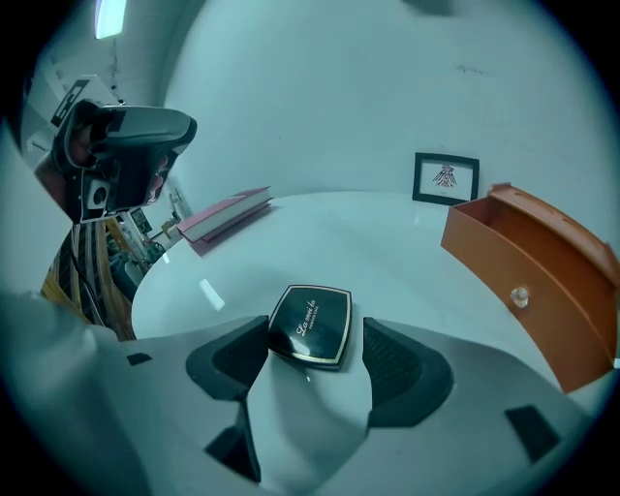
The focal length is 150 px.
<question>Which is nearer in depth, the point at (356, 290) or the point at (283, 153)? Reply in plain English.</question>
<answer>In the depth comparison of the point at (356, 290) and the point at (283, 153), the closer one is the point at (356, 290).</answer>
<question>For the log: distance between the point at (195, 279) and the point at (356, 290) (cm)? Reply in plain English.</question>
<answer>The vector from the point at (195, 279) to the point at (356, 290) has a length of 27.3 centimetres.</answer>
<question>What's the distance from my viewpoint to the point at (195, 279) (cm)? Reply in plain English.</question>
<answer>From the lens, the point at (195, 279) is about 22.7 centimetres away.</answer>
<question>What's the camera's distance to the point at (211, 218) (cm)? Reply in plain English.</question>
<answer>In camera coordinates, the point at (211, 218) has a depth of 28.9 centimetres.</answer>
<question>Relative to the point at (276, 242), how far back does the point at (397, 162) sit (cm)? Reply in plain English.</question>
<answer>Seen from the camera, the point at (397, 162) lies further off than the point at (276, 242) by about 4.1 centimetres.</answer>
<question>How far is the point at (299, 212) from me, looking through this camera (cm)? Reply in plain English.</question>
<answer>The distance between the lens and the point at (299, 212) is 36.3 centimetres.</answer>
